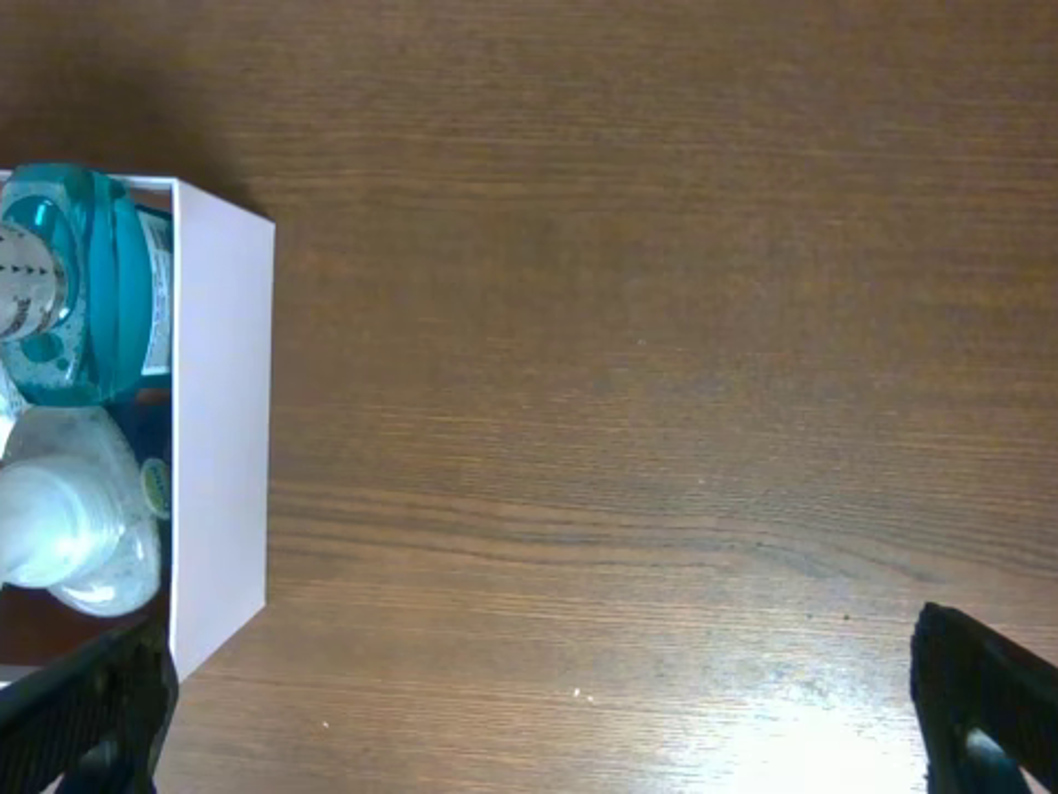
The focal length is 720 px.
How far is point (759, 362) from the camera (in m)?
0.341
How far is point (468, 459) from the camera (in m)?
0.350
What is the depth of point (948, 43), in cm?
32.9
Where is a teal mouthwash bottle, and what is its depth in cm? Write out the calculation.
Location: (45, 276)
Opposite edges: (18, 168), (18, 387)
Size in pixels = 387 - 168 = 219 px
True size: about 6.6 cm
Distance from the camera = focal length * true size / size in pixels = 720 * 6.6 / 219 = 21.7 cm
